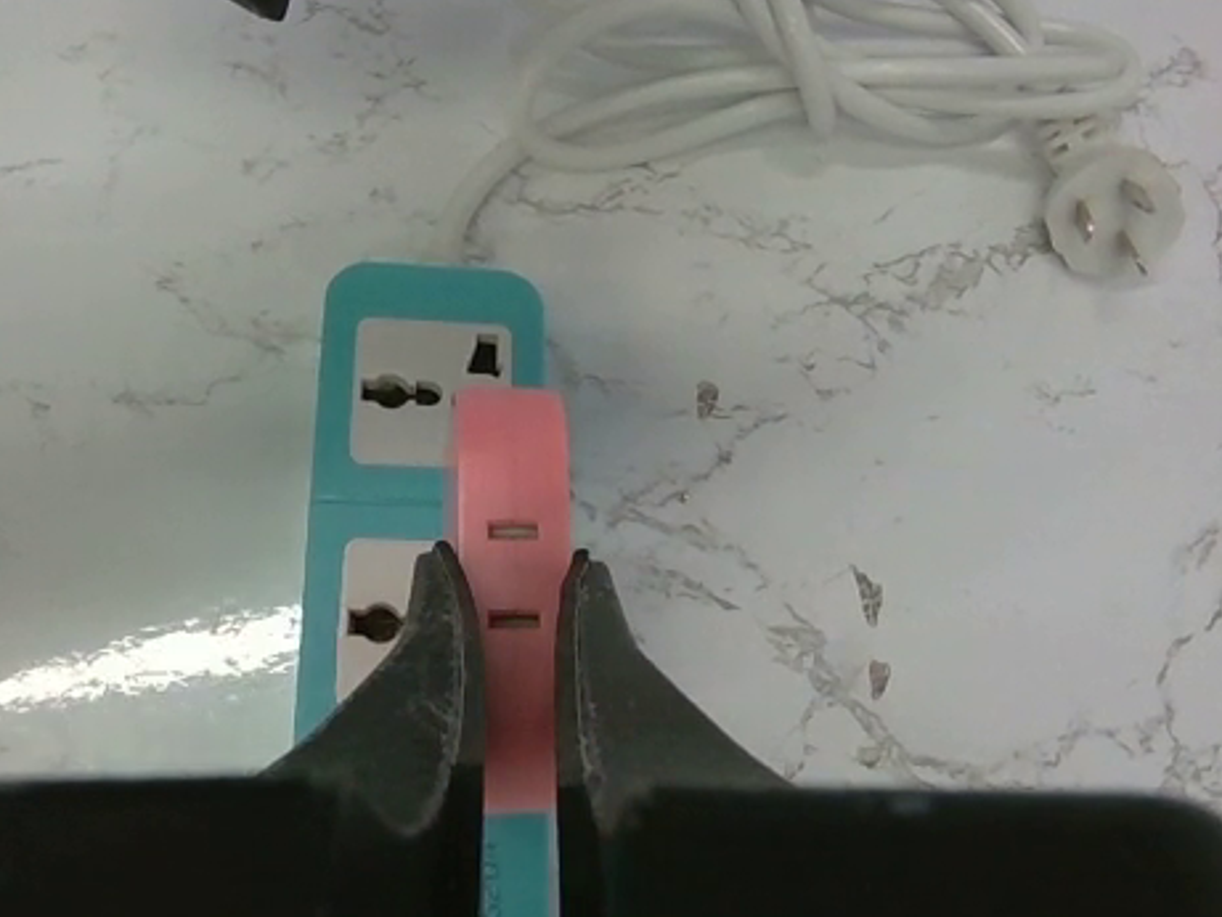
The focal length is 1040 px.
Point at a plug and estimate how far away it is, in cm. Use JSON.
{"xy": [1111, 208], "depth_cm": 28.0}
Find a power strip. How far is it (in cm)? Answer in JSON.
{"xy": [417, 335], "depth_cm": 22.6}
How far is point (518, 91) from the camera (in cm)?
28.1
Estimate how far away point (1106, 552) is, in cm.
26.8
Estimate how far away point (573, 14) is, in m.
0.272
